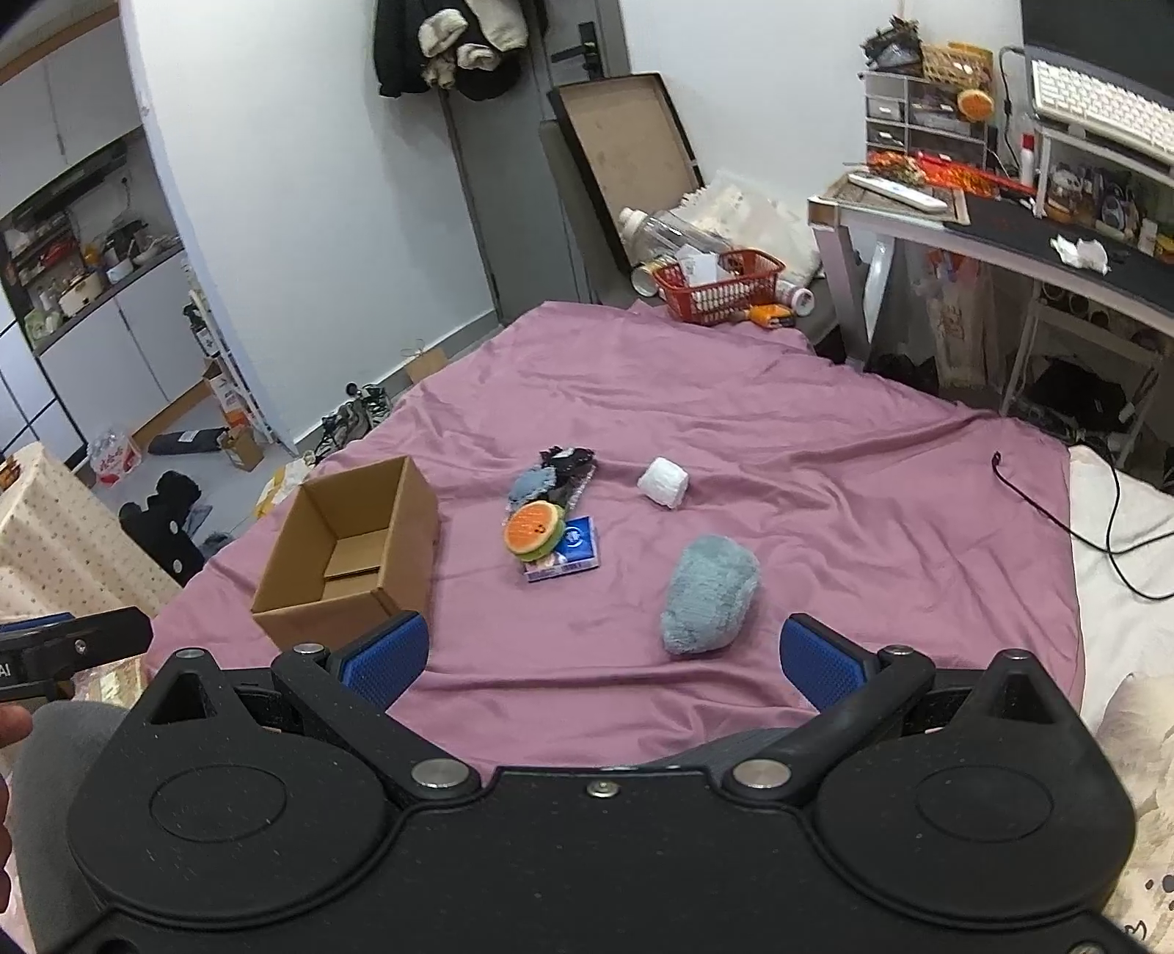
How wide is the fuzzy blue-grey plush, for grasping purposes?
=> 6.5 cm
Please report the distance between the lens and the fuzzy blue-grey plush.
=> 39.7 cm
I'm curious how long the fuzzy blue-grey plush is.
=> 9.9 cm
